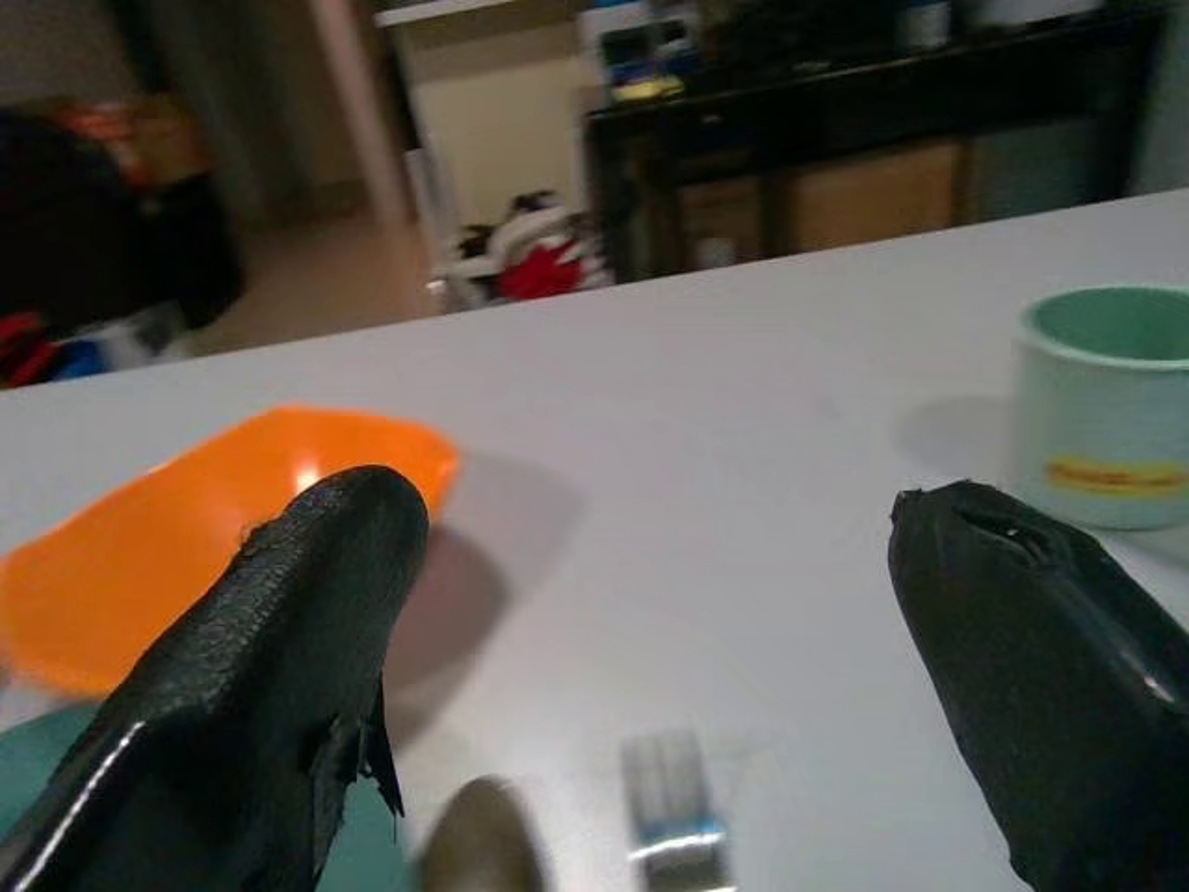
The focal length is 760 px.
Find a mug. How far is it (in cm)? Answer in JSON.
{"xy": [1137, 446], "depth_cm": 29.1}
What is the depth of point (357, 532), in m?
0.080
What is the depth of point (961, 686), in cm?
8.5
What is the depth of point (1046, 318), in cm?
33.4
